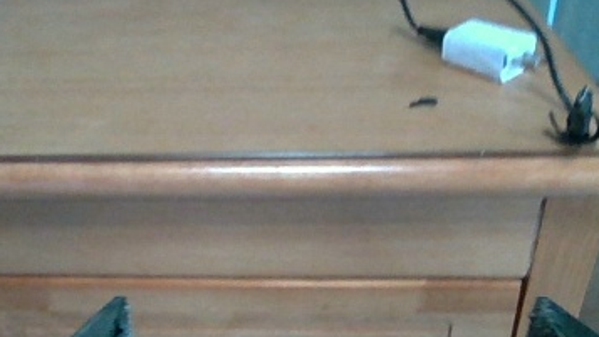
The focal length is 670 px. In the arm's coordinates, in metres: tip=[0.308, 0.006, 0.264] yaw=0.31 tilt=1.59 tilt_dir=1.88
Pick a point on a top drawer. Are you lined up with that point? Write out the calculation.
Top drawer: at (364, 235)
Where the gripper would land if lowered straight down: below the picture
Error right in the picture: about 0.039 m
Error up in the picture: about 0.240 m
Picture right, in the arm's axes = (cos(yaw), sin(yaw)) = (cos(0.31), sin(0.31)) = (0.952, 0.305)
Picture up, in the arm's axes = (-sin(yaw), cos(yaw)) = (-0.305, 0.952)
Move = error right * picture right + error up * picture up = 0.039 * (0.952, 0.305) + 0.240 * (-0.305, 0.952) = (-0.036, 0.240) m
Target = tip + move = (0.308, 0.006) + (-0.036, 0.240) = (0.272, 0.246) m
Distance to move = sqrt((-0.036)^2 + 0.240^2) = 0.243 m
Lined up (within 0.02 m)? 0.243 >= 0.02, so no
